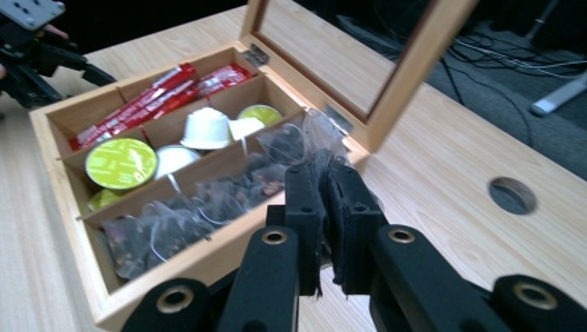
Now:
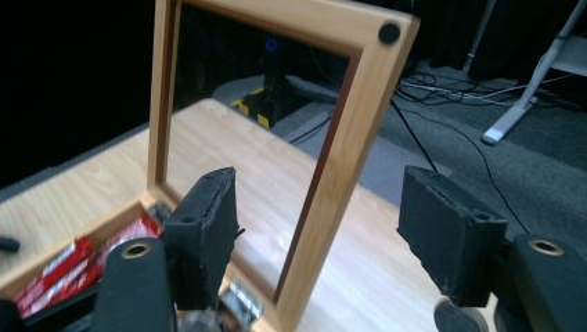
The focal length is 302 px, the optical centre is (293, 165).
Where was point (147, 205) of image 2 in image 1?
[240, 50]
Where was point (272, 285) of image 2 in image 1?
[361, 110]
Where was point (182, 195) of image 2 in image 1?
[276, 42]
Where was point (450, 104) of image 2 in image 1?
[504, 70]
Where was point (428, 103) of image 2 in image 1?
[480, 65]
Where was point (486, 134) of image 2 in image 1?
[536, 105]
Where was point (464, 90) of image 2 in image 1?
[522, 58]
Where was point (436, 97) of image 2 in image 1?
[490, 61]
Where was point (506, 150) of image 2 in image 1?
[553, 123]
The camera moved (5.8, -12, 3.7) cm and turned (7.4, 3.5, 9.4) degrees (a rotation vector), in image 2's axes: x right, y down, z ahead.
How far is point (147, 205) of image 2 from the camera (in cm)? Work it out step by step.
Match in image 1: (240, 50)
Lens distortion: small
With the camera's turn undone = (240, 50) rotated by (-7.4, -3.5, -9.4) degrees = (209, 103)
Parallax in y = 103 - 205 = -102 px
Pixels from centre = 103 - 165 = -62 px
Depth = (focal length * move down - pixels from centre * move ahead) / parallax = (302 * (-12) - (-62) * 3.7) / (-102) = (-3624 - (-229.4)) / (-102) = -3394.6 / (-102) = 33.3 cm
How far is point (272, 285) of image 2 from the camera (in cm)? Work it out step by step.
Match in image 1: (361, 110)
Lens distortion: small
With the camera's turn undone = (361, 110) rotated by (-7.4, -3.5, -9.4) degrees = (335, 141)
Parallax in y = 141 - 285 = -144 px
Pixels from centre = 141 - 165 = -24 px
Depth = (focal length * move down - pixels from centre * move ahead) / parallax = (302 * (-12) - (-24) * 3.7) / (-144) = (-3624 - (-88.8)) / (-144) = -3535.2 / (-144) = 24.5 cm
